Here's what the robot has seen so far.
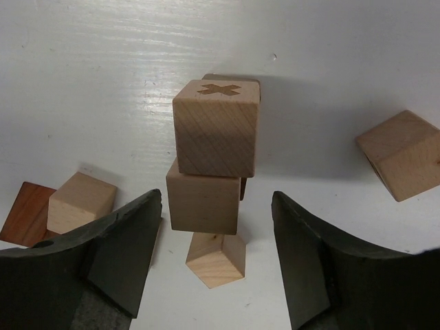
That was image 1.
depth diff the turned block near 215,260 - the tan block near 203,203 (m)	0.062
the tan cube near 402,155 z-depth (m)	0.125
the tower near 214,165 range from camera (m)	0.103
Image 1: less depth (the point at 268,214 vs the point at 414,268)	point at 414,268
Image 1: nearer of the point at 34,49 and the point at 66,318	point at 66,318
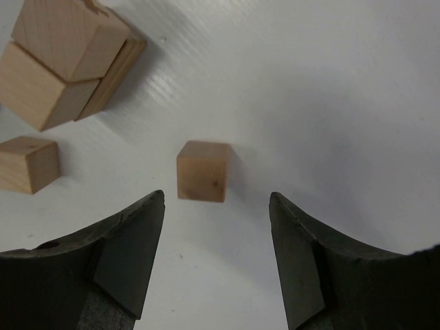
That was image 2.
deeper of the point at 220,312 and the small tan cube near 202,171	point at 220,312
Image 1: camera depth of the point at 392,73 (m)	0.135
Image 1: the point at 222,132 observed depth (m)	0.095
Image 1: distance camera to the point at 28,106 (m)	0.164
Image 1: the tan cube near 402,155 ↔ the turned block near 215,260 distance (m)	0.121
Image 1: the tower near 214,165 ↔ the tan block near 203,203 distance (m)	0.019
